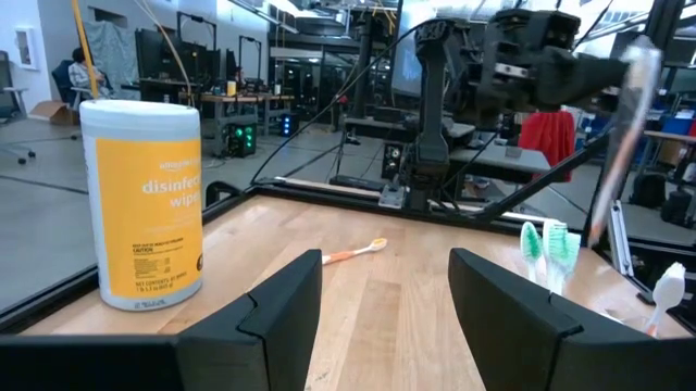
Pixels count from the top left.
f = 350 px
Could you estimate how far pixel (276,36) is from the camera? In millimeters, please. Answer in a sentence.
Pixel (276,36) has a depth from the camera of 5540 mm.

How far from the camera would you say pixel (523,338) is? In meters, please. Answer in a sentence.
The depth of pixel (523,338) is 0.068 m.

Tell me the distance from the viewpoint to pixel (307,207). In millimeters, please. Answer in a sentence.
In this image, the depth of pixel (307,207) is roughly 758 mm.

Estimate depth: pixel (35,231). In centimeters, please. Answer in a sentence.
The range from the camera to pixel (35,231) is 226.9 cm.

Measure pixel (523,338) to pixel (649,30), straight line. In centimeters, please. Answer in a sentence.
The distance of pixel (523,338) from pixel (649,30) is about 78.5 cm.

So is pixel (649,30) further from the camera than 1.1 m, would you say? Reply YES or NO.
NO

